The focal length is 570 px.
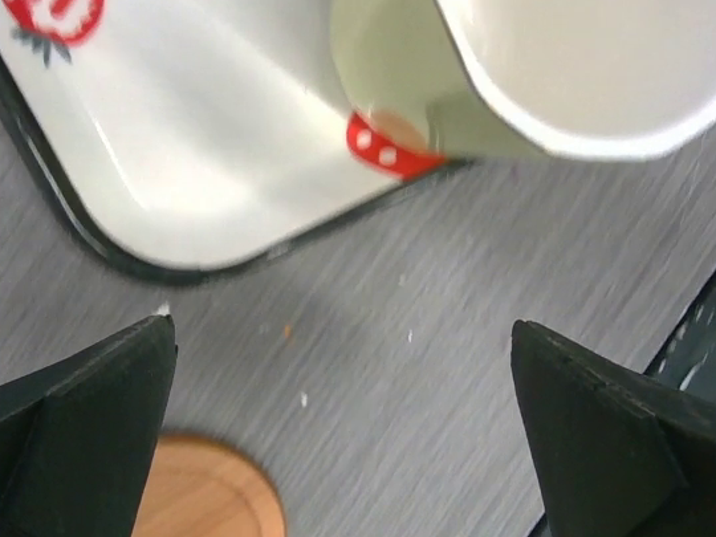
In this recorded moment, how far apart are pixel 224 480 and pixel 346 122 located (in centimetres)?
14.2

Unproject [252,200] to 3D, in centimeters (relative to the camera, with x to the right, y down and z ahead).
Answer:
(-3.8, -2.4, 20.6)

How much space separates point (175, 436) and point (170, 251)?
0.072 meters

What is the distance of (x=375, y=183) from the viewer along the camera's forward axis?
8.40 inches

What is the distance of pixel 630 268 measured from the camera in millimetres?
258

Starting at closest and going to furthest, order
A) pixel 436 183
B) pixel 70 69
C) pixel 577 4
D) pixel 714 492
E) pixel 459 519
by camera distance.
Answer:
1. pixel 714 492
2. pixel 577 4
3. pixel 70 69
4. pixel 436 183
5. pixel 459 519

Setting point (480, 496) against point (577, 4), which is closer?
point (577, 4)

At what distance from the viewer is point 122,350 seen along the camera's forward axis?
0.118 meters

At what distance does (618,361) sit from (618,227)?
2.43 inches

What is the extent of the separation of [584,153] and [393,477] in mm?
174

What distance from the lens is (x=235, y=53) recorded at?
7.80 inches

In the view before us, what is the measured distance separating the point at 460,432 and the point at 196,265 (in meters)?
0.134

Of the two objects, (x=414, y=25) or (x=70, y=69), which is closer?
(x=414, y=25)

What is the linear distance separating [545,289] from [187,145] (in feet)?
0.518

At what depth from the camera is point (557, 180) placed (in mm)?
242

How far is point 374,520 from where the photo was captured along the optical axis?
0.798 feet

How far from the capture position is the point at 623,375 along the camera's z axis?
0.105 metres

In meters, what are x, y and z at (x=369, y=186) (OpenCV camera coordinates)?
(0.004, -0.031, 0.213)

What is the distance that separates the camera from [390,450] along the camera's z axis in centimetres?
24.0

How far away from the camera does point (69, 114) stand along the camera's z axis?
18.6 centimetres

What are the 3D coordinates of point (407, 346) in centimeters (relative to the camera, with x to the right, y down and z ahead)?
(2.0, 3.2, 23.5)

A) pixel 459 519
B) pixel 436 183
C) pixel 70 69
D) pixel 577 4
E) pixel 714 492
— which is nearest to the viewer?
pixel 714 492

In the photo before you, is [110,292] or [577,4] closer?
[577,4]
